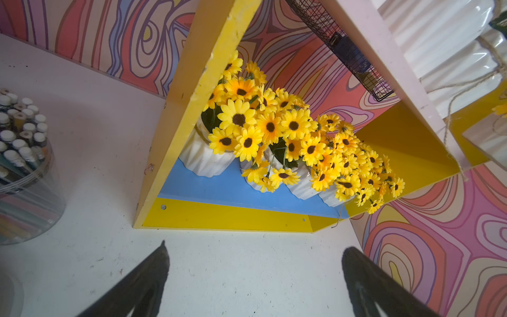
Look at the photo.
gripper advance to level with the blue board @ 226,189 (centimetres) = 18.4
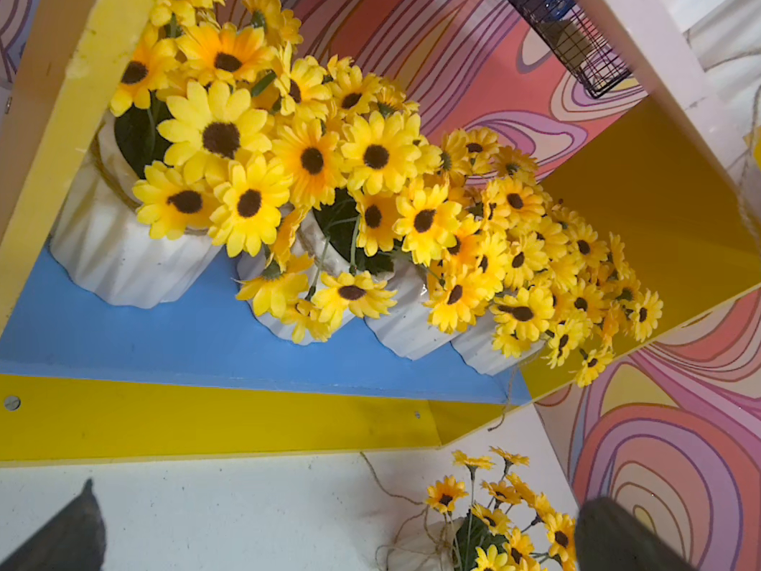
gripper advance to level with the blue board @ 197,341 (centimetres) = 17.6
